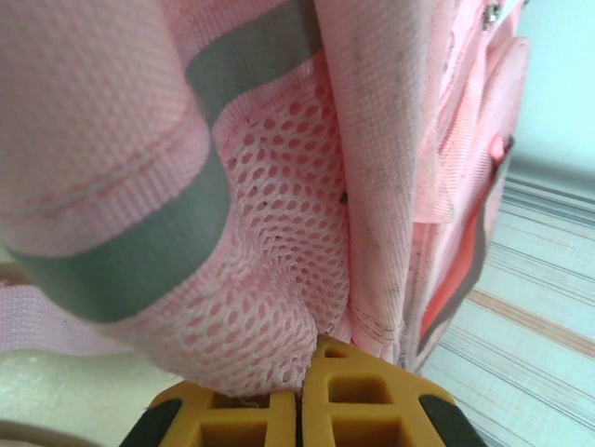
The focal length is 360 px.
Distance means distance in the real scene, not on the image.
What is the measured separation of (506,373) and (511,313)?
0.111 metres

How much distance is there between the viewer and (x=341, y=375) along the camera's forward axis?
0.072 m

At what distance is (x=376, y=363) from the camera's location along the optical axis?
75 mm

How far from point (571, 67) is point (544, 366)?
494 mm

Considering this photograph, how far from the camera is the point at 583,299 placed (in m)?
0.645

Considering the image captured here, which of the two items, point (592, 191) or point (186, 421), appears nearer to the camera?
point (186, 421)

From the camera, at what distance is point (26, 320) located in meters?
0.133

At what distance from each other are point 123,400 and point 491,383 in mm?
691

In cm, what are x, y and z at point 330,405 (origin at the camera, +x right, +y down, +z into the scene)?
(0.6, 3.1, 6.1)

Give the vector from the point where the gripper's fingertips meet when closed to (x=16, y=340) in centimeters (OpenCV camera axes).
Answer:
(-10.4, 1.0, 3.9)

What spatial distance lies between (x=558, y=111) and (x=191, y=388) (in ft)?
2.376

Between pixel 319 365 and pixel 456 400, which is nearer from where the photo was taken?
pixel 319 365

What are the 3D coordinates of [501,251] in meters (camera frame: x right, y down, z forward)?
(0.426, 0.063, 0.737)

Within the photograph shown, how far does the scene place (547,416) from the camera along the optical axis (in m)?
0.610

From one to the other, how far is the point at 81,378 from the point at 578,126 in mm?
751

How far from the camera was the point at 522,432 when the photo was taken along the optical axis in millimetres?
617

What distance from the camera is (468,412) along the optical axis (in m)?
0.662

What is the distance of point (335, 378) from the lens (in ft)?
0.234

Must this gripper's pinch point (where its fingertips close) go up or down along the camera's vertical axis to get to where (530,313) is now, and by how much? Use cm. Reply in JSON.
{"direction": "down", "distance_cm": 13.9}

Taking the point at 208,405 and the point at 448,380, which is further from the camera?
the point at 448,380

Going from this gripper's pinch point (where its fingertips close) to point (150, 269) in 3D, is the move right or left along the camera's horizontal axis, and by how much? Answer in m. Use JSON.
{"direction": "left", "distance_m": 0.020}

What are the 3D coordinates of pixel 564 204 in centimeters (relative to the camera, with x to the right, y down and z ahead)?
(53.8, -3.3, 71.2)

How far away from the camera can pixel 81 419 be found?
6.59 inches

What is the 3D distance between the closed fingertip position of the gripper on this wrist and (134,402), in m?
0.141
